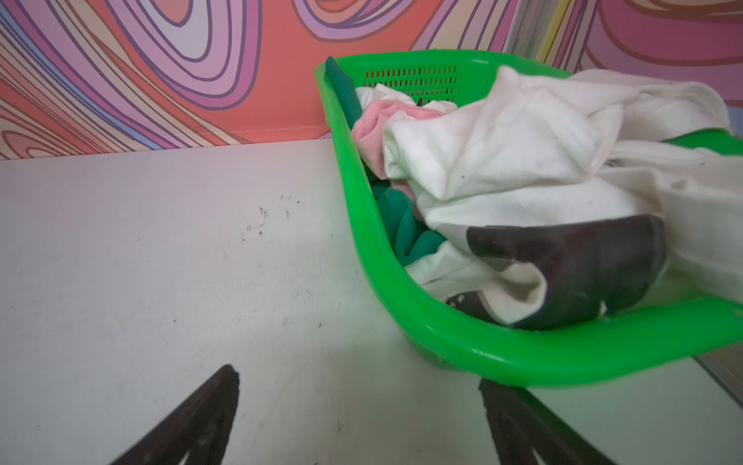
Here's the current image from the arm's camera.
<question>If an object at the centre and the shirts @ (502, 161) were listed from right to left, would the shirts @ (502, 161) be listed after or before the centre object?
(A) before (B) after</question>
<answer>A</answer>
<question>If you stood opposite the camera facing the lens, which side is the shirts @ (502, 161) on, left or right?
(A) left (B) right</question>
<answer>A</answer>
